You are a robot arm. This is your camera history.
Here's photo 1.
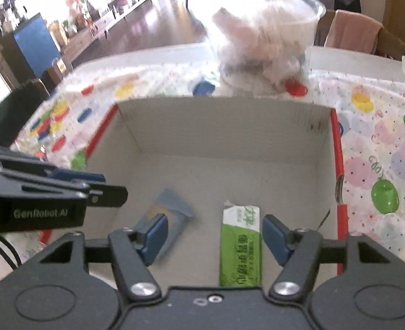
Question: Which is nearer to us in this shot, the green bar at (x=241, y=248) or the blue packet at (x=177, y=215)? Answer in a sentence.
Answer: Of the green bar at (x=241, y=248) and the blue packet at (x=177, y=215), the lower depth value goes to the green bar.

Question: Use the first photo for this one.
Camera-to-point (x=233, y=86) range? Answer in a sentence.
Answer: Point (x=233, y=86) sits 0.447 m from the camera.

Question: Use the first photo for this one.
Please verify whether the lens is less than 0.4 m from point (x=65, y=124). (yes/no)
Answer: No

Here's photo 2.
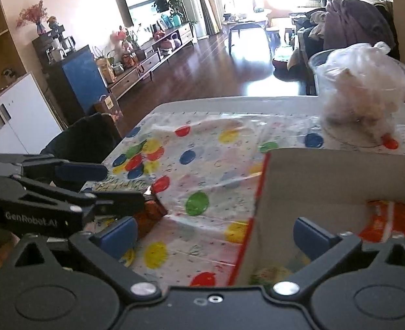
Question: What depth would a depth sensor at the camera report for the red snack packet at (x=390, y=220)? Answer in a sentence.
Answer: The range from the camera to the red snack packet at (x=390, y=220) is 0.254 m.

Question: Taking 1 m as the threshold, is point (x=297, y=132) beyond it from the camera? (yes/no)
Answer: No

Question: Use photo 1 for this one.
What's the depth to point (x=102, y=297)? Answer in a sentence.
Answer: The z-distance from the camera to point (x=102, y=297) is 0.050 m.

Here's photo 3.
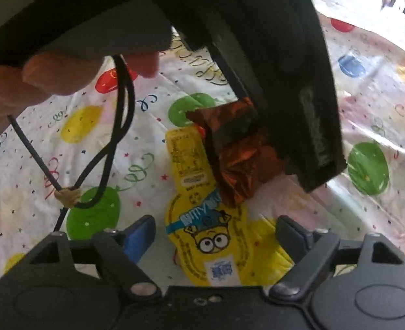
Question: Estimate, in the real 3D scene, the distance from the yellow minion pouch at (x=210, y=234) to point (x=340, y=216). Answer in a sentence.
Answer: The distance of the yellow minion pouch at (x=210, y=234) from point (x=340, y=216) is about 0.097 m.

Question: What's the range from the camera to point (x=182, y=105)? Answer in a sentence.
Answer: Relative to the camera, point (x=182, y=105) sits at a depth of 0.213 m.

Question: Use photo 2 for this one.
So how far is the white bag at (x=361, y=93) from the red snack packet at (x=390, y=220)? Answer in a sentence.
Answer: A straight line from the white bag at (x=361, y=93) to the red snack packet at (x=390, y=220) would be 0.226 m long.

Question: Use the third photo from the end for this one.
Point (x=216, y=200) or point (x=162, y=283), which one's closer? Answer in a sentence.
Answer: Measured from the camera, the closer of point (x=162, y=283) and point (x=216, y=200) is point (x=162, y=283).

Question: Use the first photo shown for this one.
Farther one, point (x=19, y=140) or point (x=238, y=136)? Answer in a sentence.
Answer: Of point (x=19, y=140) and point (x=238, y=136), the more distant from the viewpoint is point (x=19, y=140).

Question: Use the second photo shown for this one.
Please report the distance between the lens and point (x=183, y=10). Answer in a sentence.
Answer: The camera sees point (x=183, y=10) at a depth of 3.925 m.

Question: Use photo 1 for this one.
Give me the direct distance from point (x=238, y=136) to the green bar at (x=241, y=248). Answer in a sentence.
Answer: A string stretched from point (x=238, y=136) to the green bar at (x=241, y=248) would measure 0.139 m.

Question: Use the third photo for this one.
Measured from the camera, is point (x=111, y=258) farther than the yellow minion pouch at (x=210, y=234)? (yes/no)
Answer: No

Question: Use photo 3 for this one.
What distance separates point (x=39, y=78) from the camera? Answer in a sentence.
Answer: The image puts point (x=39, y=78) at a depth of 0.069 m.

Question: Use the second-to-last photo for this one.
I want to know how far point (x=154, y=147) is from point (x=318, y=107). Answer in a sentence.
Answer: A string stretched from point (x=154, y=147) to point (x=318, y=107) would measure 0.429 m.

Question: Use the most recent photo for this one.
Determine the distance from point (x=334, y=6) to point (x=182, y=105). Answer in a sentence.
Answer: Measured point to point, point (x=334, y=6) and point (x=182, y=105) are 0.349 m apart.

